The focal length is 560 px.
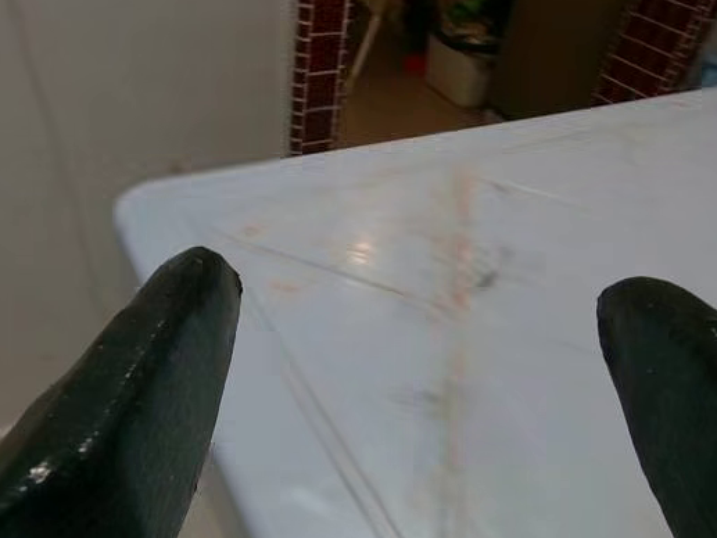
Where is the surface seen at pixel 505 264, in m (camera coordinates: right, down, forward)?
(0.068, -0.002, 0.259)

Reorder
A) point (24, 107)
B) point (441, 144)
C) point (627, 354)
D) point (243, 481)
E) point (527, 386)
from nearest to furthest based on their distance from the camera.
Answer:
1. point (627, 354)
2. point (243, 481)
3. point (527, 386)
4. point (441, 144)
5. point (24, 107)

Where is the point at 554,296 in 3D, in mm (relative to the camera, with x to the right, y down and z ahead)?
(86, 12, 246)

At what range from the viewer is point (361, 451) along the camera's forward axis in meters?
0.176

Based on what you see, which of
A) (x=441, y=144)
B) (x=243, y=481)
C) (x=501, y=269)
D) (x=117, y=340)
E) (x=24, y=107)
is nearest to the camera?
(x=117, y=340)

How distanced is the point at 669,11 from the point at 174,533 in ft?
4.794

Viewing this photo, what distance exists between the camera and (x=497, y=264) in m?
0.258

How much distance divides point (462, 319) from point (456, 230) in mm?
61

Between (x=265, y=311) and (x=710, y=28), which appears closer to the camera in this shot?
(x=265, y=311)

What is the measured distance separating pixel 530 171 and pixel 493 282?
11.3 cm

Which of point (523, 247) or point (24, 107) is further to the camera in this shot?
point (24, 107)

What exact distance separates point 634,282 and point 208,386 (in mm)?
72

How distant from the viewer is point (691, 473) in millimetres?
74

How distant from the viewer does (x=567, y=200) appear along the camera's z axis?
0.311 metres

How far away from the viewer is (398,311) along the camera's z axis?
0.226m

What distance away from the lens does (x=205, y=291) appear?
8.6 cm

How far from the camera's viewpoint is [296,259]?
0.795ft

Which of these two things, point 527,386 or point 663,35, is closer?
point 527,386

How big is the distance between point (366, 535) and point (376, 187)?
0.179 meters

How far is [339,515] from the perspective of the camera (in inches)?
6.31

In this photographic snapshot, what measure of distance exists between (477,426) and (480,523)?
33 millimetres

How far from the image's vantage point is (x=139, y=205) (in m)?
0.259

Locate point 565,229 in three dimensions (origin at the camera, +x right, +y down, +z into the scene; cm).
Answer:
(10.6, -2.0, 28.7)
